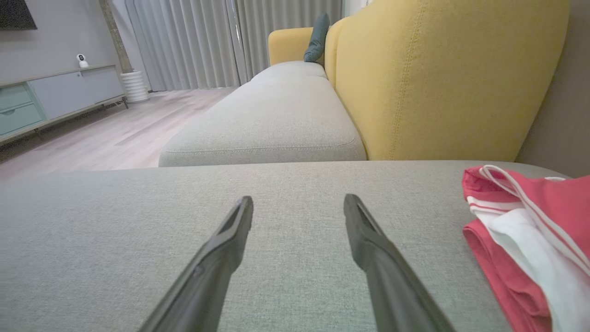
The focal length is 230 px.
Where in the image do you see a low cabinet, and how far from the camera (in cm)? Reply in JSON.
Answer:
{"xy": [50, 96], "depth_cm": 185.2}

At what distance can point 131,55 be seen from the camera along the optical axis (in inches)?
124.10

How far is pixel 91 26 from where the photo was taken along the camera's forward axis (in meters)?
2.526

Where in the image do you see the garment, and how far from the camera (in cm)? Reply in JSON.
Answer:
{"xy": [530, 239], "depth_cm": 14.8}

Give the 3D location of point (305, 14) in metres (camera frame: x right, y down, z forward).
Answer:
(0.134, -2.320, 3.044)

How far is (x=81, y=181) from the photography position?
38.9 cm

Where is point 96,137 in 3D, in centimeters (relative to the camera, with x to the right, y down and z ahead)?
(-165.2, -38.9, 183.4)

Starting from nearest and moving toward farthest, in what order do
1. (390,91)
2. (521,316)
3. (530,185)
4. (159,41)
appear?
(521,316)
(530,185)
(390,91)
(159,41)

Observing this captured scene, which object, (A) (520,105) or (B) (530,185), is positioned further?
(A) (520,105)

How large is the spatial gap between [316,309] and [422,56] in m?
0.444

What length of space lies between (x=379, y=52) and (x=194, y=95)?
126.16 inches

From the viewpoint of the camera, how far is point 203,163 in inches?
22.76

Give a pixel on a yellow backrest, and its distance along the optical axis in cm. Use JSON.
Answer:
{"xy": [443, 79], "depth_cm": 40.2}

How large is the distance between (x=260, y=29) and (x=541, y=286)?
380.7cm

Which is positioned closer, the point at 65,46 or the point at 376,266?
the point at 376,266

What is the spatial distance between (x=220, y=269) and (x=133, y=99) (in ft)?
12.303

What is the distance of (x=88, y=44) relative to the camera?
2.503 meters

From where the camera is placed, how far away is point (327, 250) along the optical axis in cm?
21.2

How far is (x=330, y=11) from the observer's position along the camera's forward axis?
3026 millimetres

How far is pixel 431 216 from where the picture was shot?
9.68 inches
